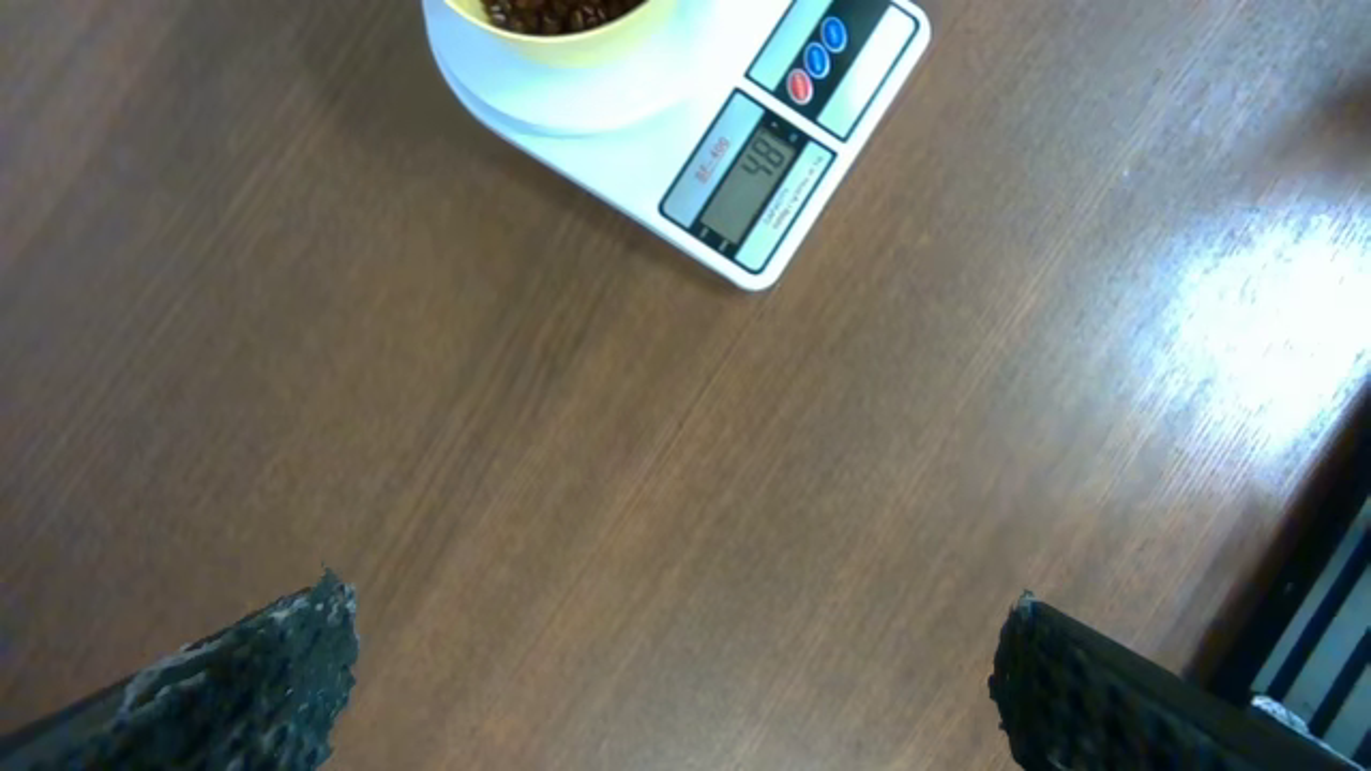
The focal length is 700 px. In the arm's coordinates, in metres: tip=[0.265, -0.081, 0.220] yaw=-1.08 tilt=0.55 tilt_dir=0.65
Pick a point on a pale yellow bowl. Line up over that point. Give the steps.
Pale yellow bowl: pixel (583, 50)
Spot straight below the gripper: (730, 500)
Error right in the picture ≈ -0.058 m
Error up in the picture ≈ 0.183 m
Picture right, in the arm's axes = (cos(yaw), sin(yaw)) = (cos(-1.08), sin(-1.08)) = (0.471, -0.882)
Picture up, in the arm's axes = (-sin(yaw), cos(yaw)) = (0.882, 0.471)
Move = error right * picture right + error up * picture up = -0.058 * (0.471, -0.882) + 0.183 * (0.882, 0.471) = (0.134, 0.137) m
Target = tip + move = (0.265, -0.081) + (0.134, 0.137) = (0.399, 0.056) m
Length of the move = sqrt(0.134^2 + 0.137^2) = 0.192 m
Lined up to begin with (within 0.02 m)? 0.192 >= 0.02, so no
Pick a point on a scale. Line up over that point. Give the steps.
Scale: pixel (712, 131)
Spot straight below the gripper: (730, 500)
Error right in the picture ≈ -0.008 m
Error up in the picture ≈ 0.167 m
Picture right, in the arm's axes = (cos(yaw), sin(yaw)) = (cos(-1.08), sin(-1.08)) = (0.471, -0.882)
Picture up, in the arm's axes = (-sin(yaw), cos(yaw)) = (0.882, 0.471)
Move = error right * picture right + error up * picture up = -0.008 * (0.471, -0.882) + 0.167 * (0.882, 0.471) = (0.144, 0.086) m
Target = tip + move = (0.265, -0.081) + (0.144, 0.086) = (0.409, 0.005) m
Length of the move = sqrt(0.144^2 + 0.086^2) = 0.168 m
Lined up to begin with (within 0.02 m)? 0.168 >= 0.02, so no
